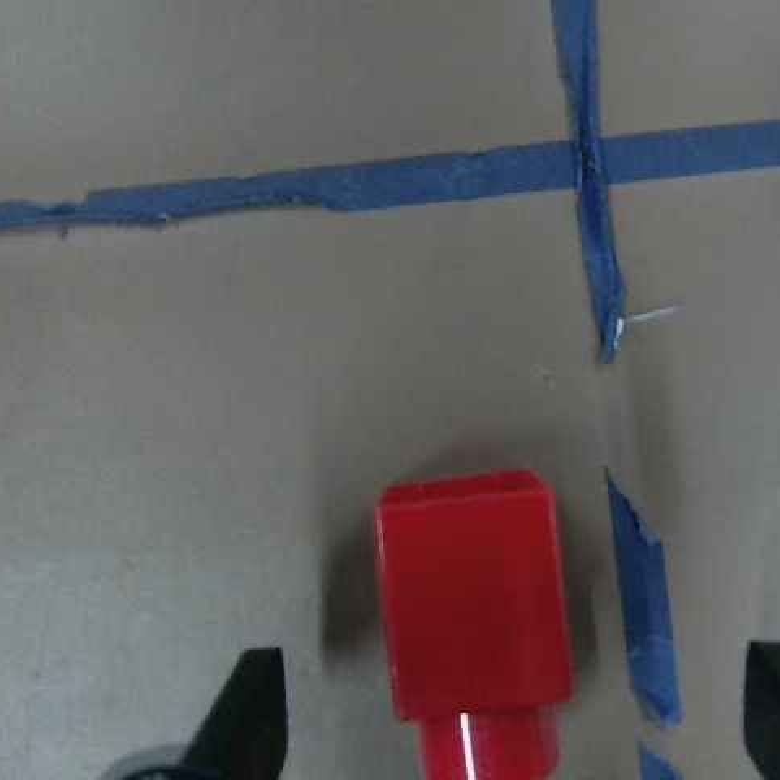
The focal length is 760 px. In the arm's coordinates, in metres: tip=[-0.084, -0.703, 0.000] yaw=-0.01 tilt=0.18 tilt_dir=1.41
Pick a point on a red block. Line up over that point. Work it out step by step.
Red block: pixel (470, 602)
Where the gripper would land: (510, 662)
Error right in the picture ≈ -0.009 m
Error up in the picture ≈ 0.019 m
Picture right, in the arm's axes = (cos(yaw), sin(yaw)) = (cos(-0.01), sin(-0.01)) = (1.000, -0.010)
Picture up, in the arm's axes = (-sin(yaw), cos(yaw)) = (0.010, 1.000)
Move = error right · picture right + error up · picture up = -0.009 · (1.000, -0.010) + 0.019 · (0.010, 1.000) = (-0.009, 0.019) m
Target = tip + move = (-0.084, -0.703) + (-0.009, 0.019) = (-0.093, -0.684) m
Distance to move = √((-0.009)² + 0.019²) = 0.021 m
Already lined up (within 0.02 m)? 0.021 ≥ 0.02, so no
